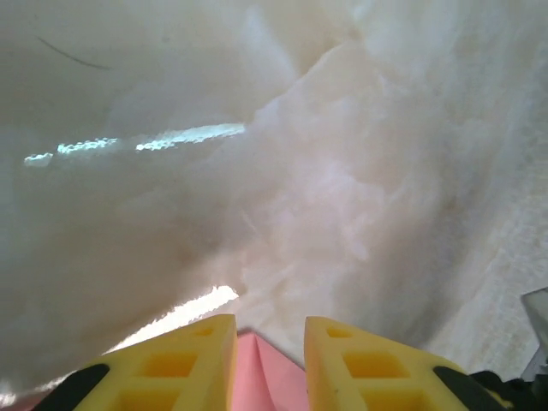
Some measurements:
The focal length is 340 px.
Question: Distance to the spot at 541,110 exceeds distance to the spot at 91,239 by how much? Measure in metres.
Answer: Approximately 0.187 meters.

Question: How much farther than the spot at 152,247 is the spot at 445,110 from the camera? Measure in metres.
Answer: It's 0.081 meters deeper.

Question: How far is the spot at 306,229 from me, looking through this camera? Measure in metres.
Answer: Close to 0.127 meters.

